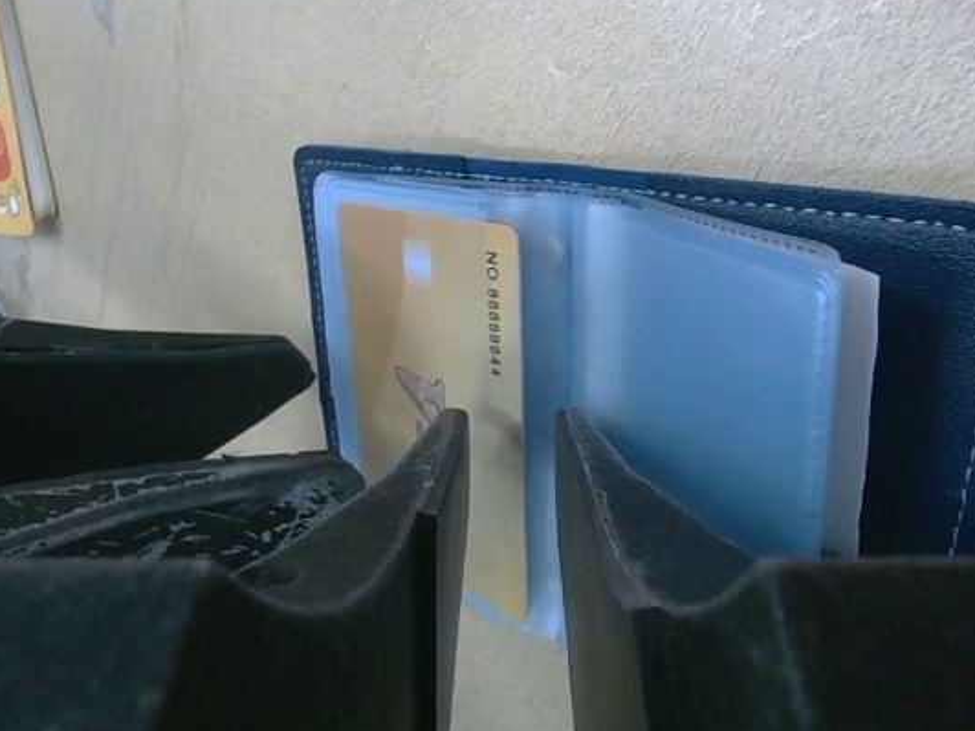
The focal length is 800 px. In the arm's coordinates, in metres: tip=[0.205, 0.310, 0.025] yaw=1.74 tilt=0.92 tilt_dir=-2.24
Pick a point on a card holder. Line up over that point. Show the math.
Card holder: at (953, 253)
Spot straight below the gripper: (524, 416)
Offset right in the image ≈ 0.068 m
Offset up in the image ≈ 0.038 m
Image right, in the arm's axes = (cos(yaw), sin(yaw)) = (cos(1.74), sin(1.74)) = (-0.168, 0.986)
Image up, in the arm's axes = (-sin(yaw), cos(yaw)) = (-0.986, -0.168)
Move = offset right · image right + offset up · image up = 0.068 · (-0.168, 0.986) + 0.038 · (-0.986, -0.168) = (-0.049, 0.061) m
New position = tip + move = (0.205, 0.310) + (-0.049, 0.061) = (0.156, 0.371) m
Distance to move = √((-0.049)² + 0.061²) = 0.078 m
Lined up already (within 0.02 m)? 0.078 ≥ 0.02, so no
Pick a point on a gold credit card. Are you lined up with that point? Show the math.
Gold credit card: at (431, 264)
Spot straight below the gripper: (524, 416)
Offset right in the image ≈ -0.023 m
Offset up in the image ≈ 0.027 m
Image right, in the arm's axes = (cos(yaw), sin(yaw)) = (cos(1.74), sin(1.74)) = (-0.168, 0.986)
Image up, in the arm's axes = (-sin(yaw), cos(yaw)) = (-0.986, -0.168)
Move = offset right · image right + offset up · image up = -0.023 · (-0.168, 0.986) + 0.027 · (-0.986, -0.168) = (-0.023, -0.027) m
New position = tip + move = (0.205, 0.310) + (-0.023, -0.027) = (0.182, 0.283) m
Distance to move = √((-0.023)² + (-0.027)²) = 0.035 m
Lined up (within 0.02 m)? 0.035 ≥ 0.02, so no
